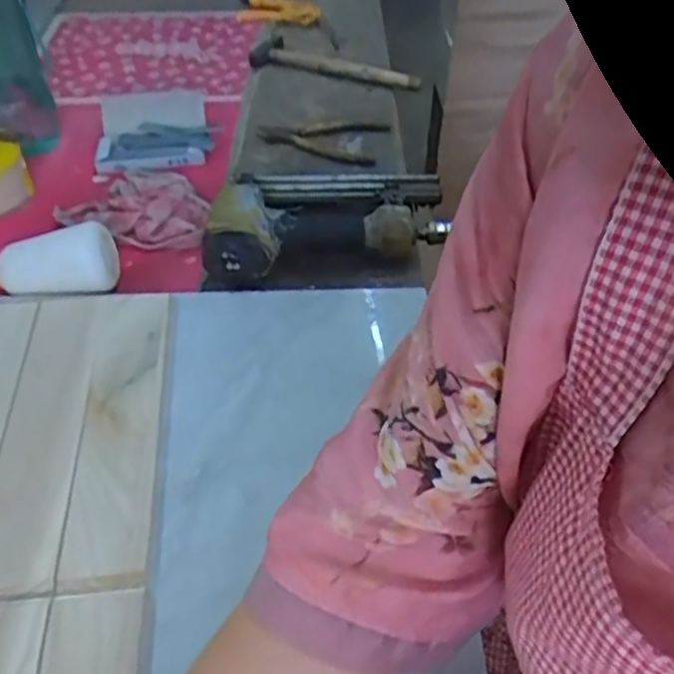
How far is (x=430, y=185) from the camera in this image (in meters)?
0.731

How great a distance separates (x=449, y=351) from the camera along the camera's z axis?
276 mm

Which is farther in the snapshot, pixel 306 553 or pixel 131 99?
pixel 131 99

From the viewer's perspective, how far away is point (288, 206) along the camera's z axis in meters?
0.707

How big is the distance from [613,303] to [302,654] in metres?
0.208

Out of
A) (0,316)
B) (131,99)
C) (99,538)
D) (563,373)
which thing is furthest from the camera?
(131,99)

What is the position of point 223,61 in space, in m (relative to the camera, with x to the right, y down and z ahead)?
(-0.162, -0.394, 1.010)

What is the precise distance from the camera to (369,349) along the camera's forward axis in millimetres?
599

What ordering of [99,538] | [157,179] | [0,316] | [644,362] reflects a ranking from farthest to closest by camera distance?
[157,179], [0,316], [99,538], [644,362]

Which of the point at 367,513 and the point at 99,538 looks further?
the point at 99,538

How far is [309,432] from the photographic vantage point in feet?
1.802

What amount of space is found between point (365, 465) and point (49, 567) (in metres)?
0.256

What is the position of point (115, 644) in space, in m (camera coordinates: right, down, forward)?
(-0.134, 0.186, 0.426)

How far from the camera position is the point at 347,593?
0.321 m

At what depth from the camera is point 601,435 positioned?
0.760 feet

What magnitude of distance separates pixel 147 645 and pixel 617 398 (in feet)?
1.088

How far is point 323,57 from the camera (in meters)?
0.998

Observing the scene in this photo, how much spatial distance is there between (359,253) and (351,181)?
0.107 m

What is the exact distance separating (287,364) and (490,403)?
327mm

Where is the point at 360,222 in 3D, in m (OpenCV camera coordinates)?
(0.023, -0.111, 0.687)

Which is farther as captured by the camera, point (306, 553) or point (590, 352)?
point (306, 553)

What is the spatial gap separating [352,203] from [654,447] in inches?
20.98

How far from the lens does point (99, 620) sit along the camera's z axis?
43.6 centimetres
